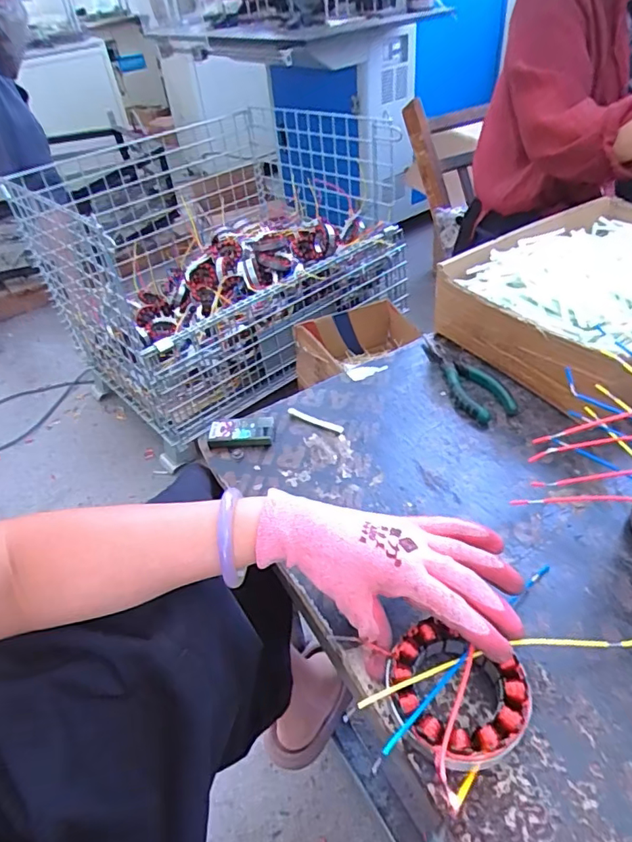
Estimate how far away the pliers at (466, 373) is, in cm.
59.3
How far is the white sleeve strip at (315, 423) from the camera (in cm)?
56.5
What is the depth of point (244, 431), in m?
0.546
